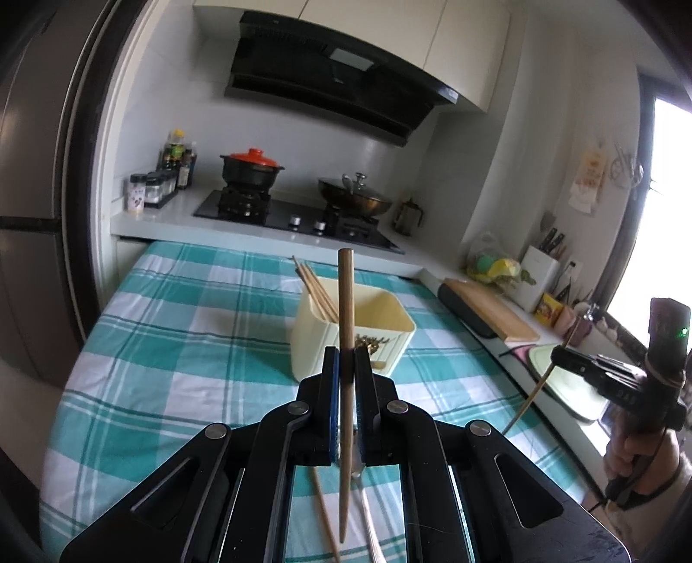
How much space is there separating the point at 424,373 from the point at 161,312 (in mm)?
513

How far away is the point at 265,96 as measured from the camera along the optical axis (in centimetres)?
87.5

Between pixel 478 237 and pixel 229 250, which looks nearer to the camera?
pixel 229 250

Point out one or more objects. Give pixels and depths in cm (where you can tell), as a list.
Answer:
- tablecloth [173,347]: 34.8 cm
- chopstick [345,329]
- spoon handle [368,524]

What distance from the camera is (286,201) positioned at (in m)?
1.226

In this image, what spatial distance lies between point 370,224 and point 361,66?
67.1cm

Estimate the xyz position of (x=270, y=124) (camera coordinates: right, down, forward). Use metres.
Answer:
(-0.330, -0.734, 1.023)

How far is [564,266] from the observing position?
33.01 inches

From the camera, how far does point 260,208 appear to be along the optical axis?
34.99 inches

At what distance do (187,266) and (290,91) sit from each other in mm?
836

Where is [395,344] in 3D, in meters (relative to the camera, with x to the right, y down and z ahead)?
(0.075, 0.084, 0.376)

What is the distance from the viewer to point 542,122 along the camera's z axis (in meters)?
0.777

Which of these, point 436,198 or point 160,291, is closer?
point 160,291

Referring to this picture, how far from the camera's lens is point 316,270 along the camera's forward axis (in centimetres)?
74.4

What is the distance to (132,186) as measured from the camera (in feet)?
1.780

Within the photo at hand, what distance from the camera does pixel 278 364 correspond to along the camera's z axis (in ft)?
1.328

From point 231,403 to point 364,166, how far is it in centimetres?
124.3
